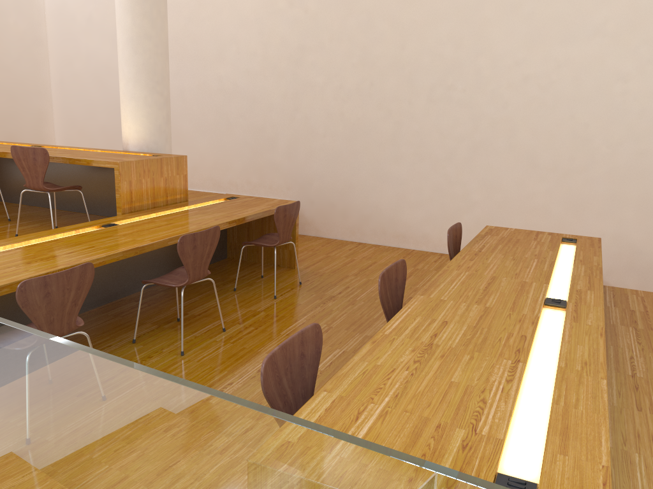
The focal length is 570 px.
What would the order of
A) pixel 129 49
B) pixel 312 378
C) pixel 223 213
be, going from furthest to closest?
1. pixel 129 49
2. pixel 223 213
3. pixel 312 378

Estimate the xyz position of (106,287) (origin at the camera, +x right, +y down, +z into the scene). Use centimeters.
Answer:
(-155, 30, 398)

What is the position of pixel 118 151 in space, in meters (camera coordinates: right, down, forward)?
(-1.77, -0.79, 4.82)

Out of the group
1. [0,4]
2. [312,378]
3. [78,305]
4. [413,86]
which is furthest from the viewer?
[0,4]

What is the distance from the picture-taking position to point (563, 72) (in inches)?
196

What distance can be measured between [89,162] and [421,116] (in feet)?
10.2

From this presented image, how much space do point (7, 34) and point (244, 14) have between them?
123 inches

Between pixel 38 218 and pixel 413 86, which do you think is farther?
pixel 413 86

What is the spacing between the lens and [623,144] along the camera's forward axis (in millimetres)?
4888

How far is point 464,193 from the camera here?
5.55m

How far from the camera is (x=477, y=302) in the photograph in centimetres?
243

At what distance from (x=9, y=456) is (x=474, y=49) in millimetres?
4892

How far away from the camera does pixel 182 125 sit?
6.82 metres

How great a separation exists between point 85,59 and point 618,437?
734 cm

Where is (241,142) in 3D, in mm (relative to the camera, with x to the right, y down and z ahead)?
(-980, -1178, 6510)

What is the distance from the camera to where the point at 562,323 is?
2273mm

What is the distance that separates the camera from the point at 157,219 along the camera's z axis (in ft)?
13.0

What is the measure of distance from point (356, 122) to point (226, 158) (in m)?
1.70

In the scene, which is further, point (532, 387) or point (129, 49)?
point (129, 49)

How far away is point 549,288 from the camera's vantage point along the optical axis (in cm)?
274

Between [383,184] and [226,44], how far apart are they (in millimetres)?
2397

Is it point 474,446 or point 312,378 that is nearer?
point 474,446

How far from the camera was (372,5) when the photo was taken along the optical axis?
18.3ft
